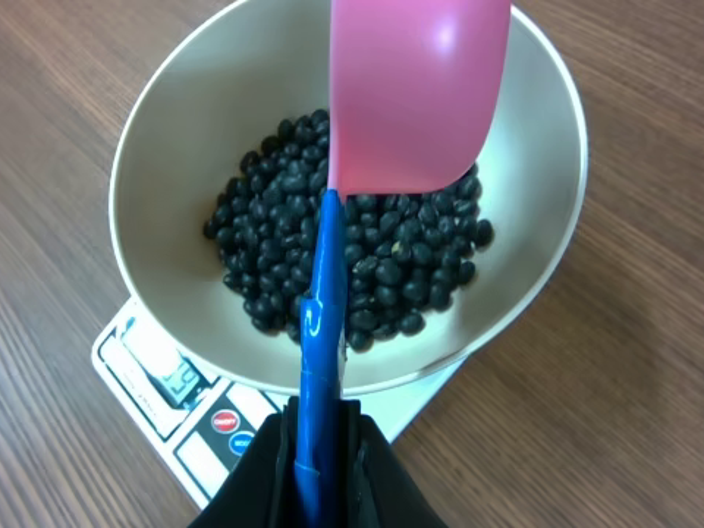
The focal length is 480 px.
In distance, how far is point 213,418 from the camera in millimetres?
228

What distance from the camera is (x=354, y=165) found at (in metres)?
0.11

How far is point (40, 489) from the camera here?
25.3cm

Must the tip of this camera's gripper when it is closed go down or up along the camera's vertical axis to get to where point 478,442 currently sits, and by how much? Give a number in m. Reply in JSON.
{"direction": "down", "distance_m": 0.048}

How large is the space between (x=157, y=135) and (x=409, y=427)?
0.575 ft

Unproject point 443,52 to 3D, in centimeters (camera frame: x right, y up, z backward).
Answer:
(1.9, 4.5, -10.2)

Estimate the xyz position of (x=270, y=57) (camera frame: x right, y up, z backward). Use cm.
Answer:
(-3.8, 9.5, -21.6)

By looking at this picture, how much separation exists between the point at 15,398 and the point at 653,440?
1.109ft

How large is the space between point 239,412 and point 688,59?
295 mm

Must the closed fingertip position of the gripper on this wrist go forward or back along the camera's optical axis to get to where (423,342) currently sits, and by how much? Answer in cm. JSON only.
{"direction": "forward", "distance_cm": 9.6}

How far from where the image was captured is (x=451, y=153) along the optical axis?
0.11 metres

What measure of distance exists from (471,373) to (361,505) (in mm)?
177

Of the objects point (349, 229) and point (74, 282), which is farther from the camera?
point (74, 282)

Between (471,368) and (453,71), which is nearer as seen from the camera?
(453,71)

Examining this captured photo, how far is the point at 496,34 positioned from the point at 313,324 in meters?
0.07

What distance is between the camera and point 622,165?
25.0cm

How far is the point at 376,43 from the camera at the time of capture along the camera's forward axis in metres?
0.10

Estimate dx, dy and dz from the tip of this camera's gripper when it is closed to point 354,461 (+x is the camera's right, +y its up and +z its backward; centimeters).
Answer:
(0.7, 0.2, 1.6)

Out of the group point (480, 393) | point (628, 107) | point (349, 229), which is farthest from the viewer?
point (628, 107)

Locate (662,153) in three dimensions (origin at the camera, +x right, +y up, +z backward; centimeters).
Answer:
(15.6, 5.6, -24.8)

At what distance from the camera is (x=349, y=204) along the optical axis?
0.21m

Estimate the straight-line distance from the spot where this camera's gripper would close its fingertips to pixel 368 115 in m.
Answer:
0.07

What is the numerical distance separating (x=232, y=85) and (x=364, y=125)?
13.2cm

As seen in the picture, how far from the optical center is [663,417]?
8.40 inches

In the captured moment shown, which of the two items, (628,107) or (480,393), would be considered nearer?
(480,393)

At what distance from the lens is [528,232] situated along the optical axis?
17.8 cm

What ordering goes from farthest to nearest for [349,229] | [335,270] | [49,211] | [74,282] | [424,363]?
[49,211]
[74,282]
[349,229]
[424,363]
[335,270]
